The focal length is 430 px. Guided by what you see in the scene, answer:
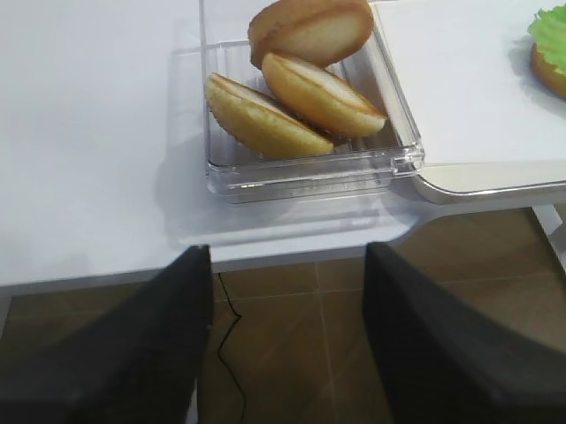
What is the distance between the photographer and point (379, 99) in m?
0.32

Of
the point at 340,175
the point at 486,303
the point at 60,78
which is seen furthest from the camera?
the point at 486,303

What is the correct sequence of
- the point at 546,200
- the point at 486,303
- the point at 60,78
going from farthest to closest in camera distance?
the point at 486,303 → the point at 60,78 → the point at 546,200

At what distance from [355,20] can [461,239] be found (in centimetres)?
99.7

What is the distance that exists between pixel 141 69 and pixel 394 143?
249 mm

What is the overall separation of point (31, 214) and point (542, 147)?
0.39 metres

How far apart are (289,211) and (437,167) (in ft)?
0.39

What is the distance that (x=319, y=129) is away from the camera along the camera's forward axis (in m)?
0.30

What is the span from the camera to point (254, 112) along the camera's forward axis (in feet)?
0.90

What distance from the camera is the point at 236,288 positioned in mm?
1109

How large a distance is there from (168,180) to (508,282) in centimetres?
105.1

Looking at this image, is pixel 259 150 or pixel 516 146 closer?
pixel 259 150

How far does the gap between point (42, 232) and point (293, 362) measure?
2.681ft

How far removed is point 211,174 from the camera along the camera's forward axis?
0.888ft

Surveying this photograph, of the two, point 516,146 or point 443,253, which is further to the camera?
point 443,253

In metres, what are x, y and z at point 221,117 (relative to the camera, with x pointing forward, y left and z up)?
(0.285, 0.041, 0.049)

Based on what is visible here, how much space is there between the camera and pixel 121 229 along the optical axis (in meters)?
0.30

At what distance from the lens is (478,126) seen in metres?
0.36

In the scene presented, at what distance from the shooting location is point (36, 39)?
0.43 metres

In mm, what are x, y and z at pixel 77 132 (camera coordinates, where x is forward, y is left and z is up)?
(360, 170, 49)

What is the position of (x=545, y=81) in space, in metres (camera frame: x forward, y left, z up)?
(0.384, -0.229, 0.097)

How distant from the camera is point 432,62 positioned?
0.41 m
